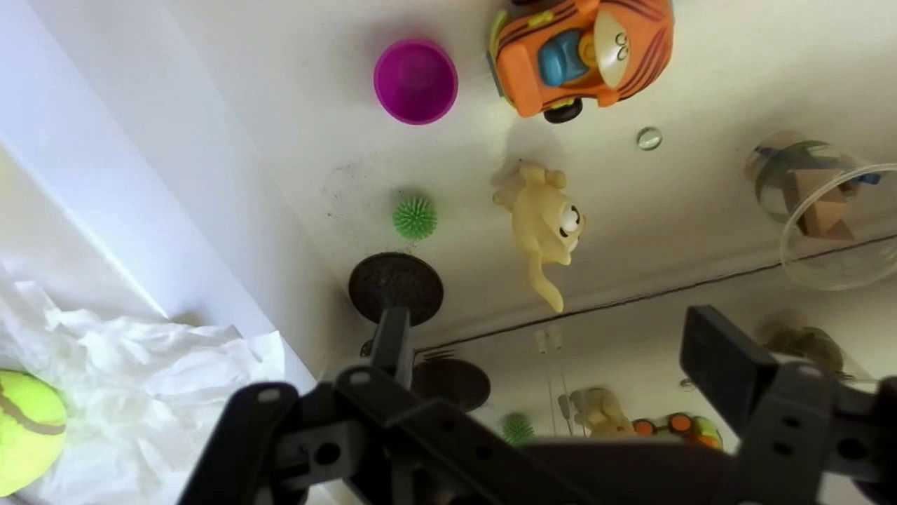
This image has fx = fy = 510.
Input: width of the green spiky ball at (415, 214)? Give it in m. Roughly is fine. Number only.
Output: 0.04
